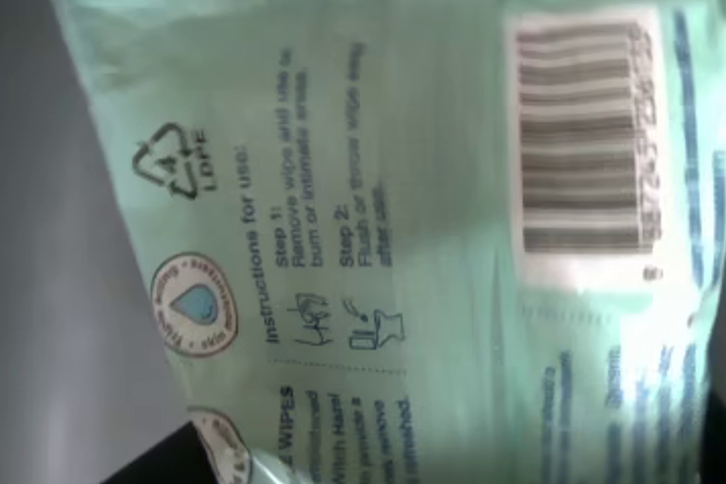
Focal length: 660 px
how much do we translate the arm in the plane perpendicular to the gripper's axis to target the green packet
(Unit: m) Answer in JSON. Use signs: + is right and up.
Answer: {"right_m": 0.001, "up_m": 0.034}
